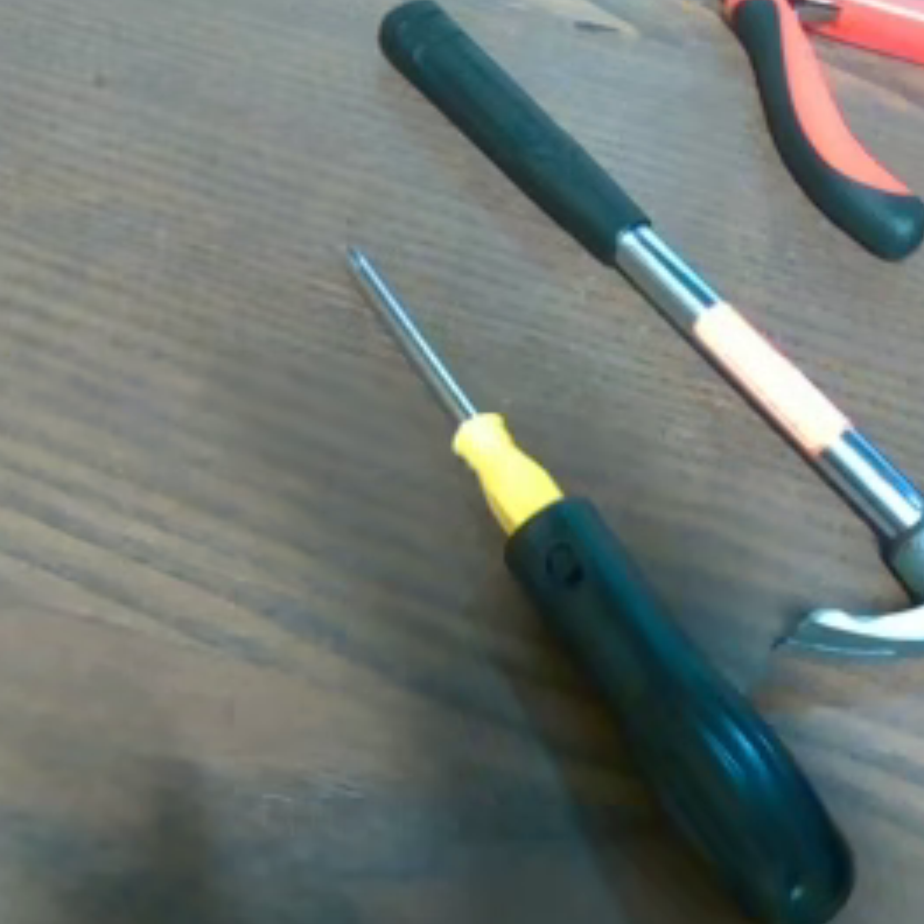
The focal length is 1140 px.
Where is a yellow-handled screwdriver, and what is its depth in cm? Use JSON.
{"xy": [733, 796], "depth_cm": 16.9}
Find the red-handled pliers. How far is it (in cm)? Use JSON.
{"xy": [789, 1], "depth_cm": 27.4}
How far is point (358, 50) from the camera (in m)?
0.261
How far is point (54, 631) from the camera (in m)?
0.188
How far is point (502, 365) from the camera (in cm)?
22.3
